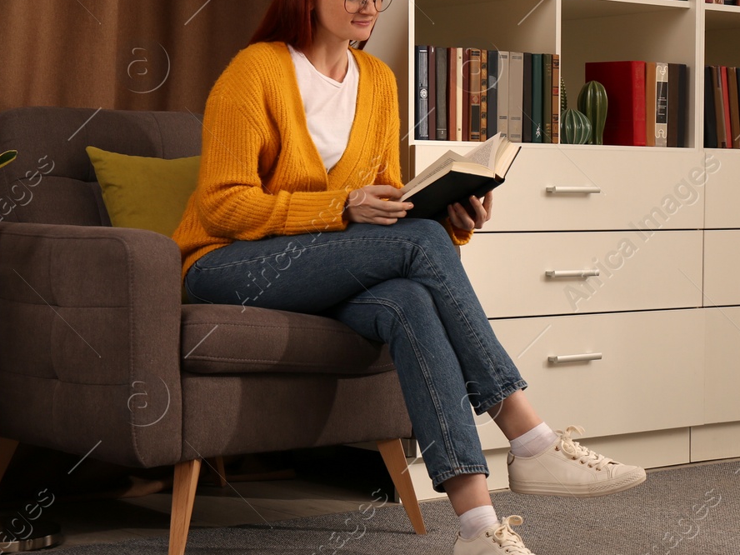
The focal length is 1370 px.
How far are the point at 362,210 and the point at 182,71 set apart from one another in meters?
0.92

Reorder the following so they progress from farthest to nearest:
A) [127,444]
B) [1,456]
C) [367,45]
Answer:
[367,45] → [1,456] → [127,444]

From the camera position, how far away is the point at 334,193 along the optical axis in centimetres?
223

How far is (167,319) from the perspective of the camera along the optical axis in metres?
2.07

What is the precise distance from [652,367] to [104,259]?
142cm

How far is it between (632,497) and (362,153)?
89 cm

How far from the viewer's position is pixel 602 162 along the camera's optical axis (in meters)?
2.94

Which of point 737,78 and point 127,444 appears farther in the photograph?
point 737,78

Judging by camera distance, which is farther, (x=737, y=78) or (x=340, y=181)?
(x=737, y=78)

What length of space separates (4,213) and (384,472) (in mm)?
970

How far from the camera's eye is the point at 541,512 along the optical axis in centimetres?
257

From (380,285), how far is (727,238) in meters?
1.25

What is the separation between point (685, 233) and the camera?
308 cm

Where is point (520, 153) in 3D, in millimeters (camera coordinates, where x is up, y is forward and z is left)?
(253, 2813, -306)

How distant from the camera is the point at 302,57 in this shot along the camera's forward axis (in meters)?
2.42

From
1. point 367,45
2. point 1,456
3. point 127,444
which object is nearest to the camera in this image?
point 127,444

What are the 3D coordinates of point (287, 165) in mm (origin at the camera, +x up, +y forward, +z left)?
(190, 2325, 141)

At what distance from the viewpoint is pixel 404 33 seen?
2.77 metres

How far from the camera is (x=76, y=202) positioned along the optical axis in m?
2.55

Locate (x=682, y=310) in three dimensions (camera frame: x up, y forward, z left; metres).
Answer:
(-0.07, 3.08, -0.69)

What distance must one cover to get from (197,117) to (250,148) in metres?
0.57

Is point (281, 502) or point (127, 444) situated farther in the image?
point (281, 502)

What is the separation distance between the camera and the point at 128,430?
2067 millimetres
